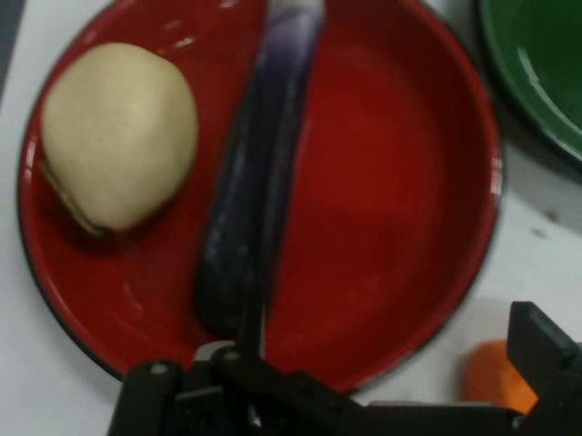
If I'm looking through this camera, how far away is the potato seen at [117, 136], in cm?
25.7 cm
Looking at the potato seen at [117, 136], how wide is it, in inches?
3.3 in
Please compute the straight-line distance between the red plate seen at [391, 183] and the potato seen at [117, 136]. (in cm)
14.3 cm
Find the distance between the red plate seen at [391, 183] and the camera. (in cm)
30.0 cm
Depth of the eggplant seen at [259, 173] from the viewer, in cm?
26.7 cm
